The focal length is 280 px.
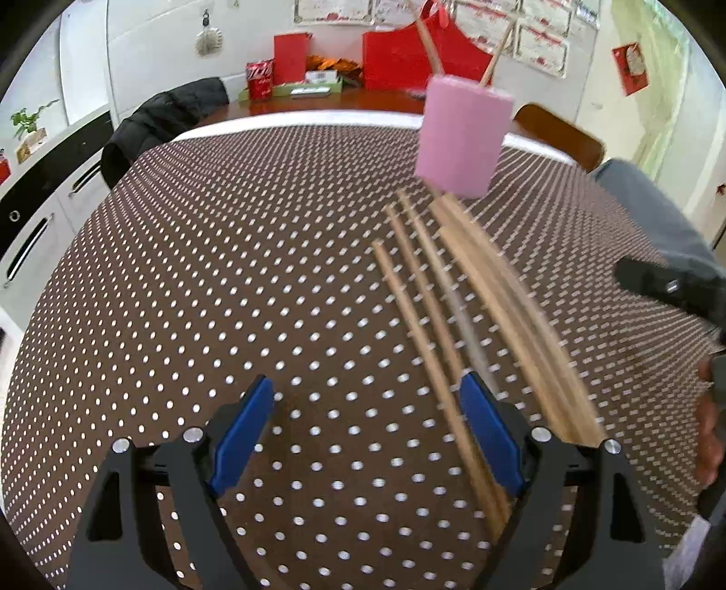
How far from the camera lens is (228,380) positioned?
0.125 m

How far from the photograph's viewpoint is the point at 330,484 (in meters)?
0.100

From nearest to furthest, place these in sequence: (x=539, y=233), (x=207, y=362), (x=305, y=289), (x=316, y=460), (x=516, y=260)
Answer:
(x=316, y=460) → (x=207, y=362) → (x=305, y=289) → (x=516, y=260) → (x=539, y=233)

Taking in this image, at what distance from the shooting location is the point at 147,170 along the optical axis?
275mm

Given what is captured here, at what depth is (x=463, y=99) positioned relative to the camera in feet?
0.560

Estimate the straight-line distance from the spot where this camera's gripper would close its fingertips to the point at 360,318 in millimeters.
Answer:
36

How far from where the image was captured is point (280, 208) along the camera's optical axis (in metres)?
0.211

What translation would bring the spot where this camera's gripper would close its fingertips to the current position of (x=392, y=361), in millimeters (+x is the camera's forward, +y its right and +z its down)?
(8, 14, -6)

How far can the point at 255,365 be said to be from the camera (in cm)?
13.1

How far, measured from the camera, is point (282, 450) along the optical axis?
0.107 m

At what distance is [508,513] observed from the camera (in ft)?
0.294

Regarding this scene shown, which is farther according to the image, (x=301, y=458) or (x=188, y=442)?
(x=301, y=458)

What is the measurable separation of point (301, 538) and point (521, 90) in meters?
1.356

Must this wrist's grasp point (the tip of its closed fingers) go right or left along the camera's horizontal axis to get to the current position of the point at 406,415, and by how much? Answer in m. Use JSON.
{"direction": "right", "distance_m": 0.020}

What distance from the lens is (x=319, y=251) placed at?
0.185 metres

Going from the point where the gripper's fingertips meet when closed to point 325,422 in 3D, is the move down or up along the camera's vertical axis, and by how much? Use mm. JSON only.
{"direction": "down", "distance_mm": 19}

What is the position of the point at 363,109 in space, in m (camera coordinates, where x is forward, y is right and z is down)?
(0.455, -0.002, -0.384)

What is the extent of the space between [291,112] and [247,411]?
52.4 cm

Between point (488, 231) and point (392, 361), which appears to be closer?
point (392, 361)

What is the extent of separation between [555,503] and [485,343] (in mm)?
113

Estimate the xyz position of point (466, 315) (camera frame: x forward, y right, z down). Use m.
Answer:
(0.159, 0.061, 0.007)

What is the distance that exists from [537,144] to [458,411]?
59.8 centimetres

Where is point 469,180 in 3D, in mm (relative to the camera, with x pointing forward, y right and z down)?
(230, 98, -115)

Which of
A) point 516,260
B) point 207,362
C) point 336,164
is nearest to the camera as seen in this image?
point 207,362

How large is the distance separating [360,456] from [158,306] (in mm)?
153

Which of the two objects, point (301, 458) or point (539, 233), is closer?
point (301, 458)

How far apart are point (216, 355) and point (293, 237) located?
10.1 centimetres
